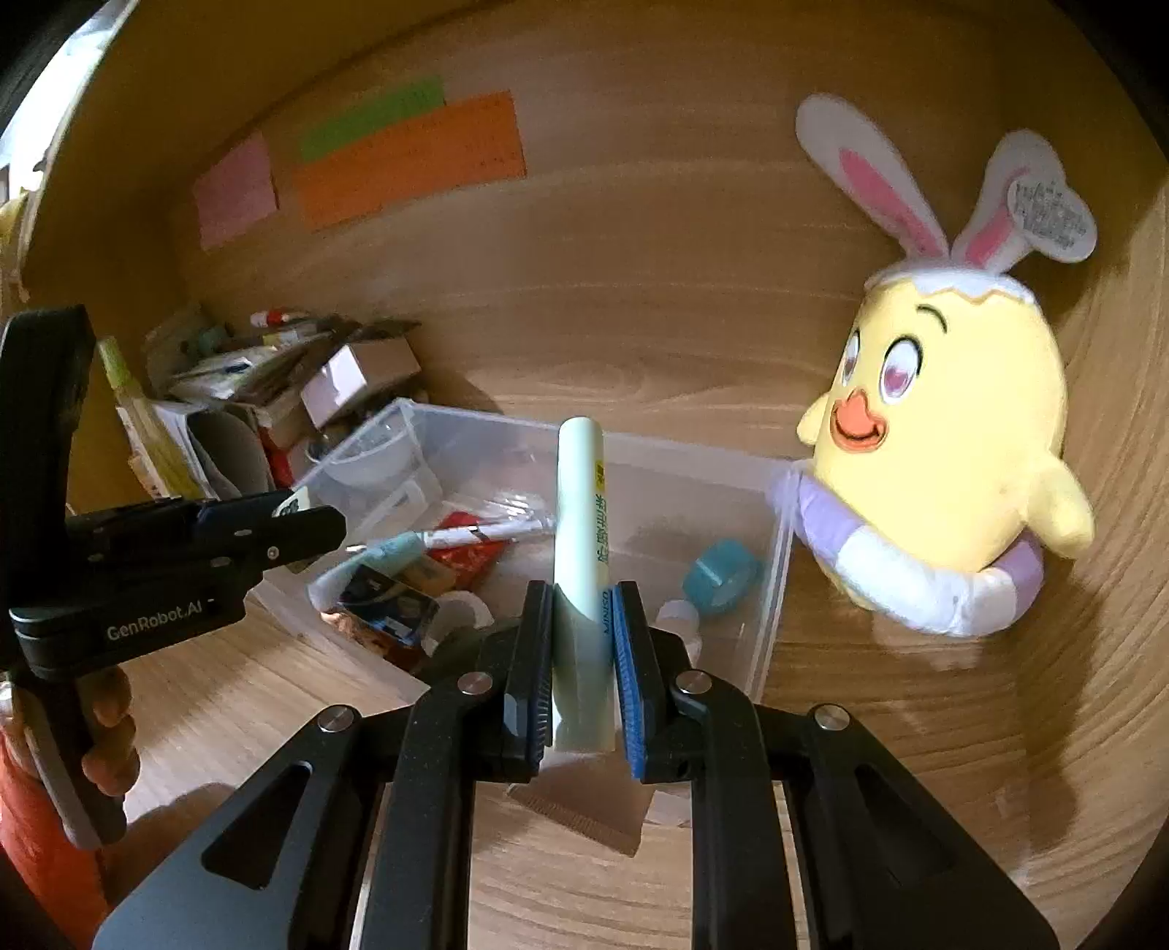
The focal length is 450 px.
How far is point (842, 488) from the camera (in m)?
0.176
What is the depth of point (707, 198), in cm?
22.1
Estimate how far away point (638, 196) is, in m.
0.233
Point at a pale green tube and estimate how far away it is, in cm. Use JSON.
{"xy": [582, 651], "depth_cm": 10.2}
